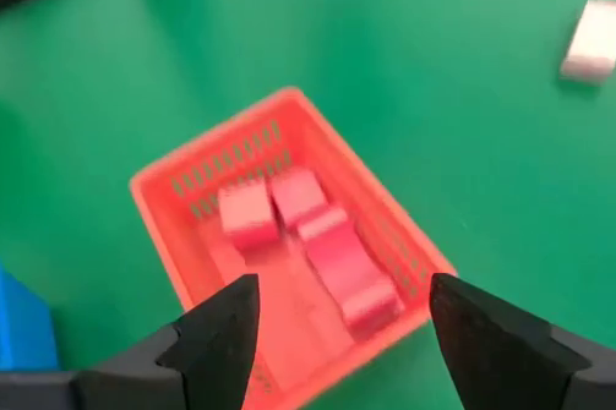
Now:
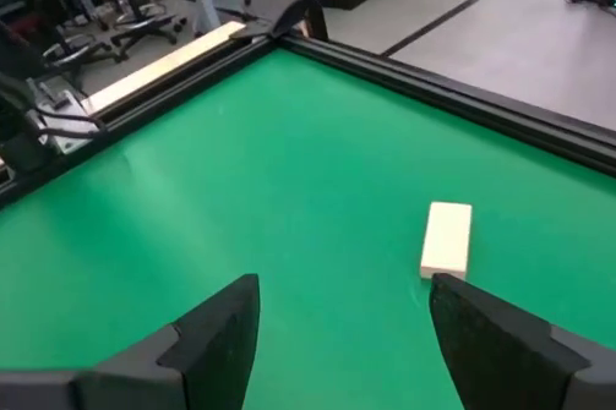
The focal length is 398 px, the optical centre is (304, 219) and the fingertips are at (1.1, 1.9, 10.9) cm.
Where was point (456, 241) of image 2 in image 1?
[610, 38]
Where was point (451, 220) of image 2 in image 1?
[606, 23]
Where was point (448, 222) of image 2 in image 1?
[603, 24]
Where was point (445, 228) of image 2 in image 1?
[600, 24]
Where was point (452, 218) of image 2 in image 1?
[607, 21]
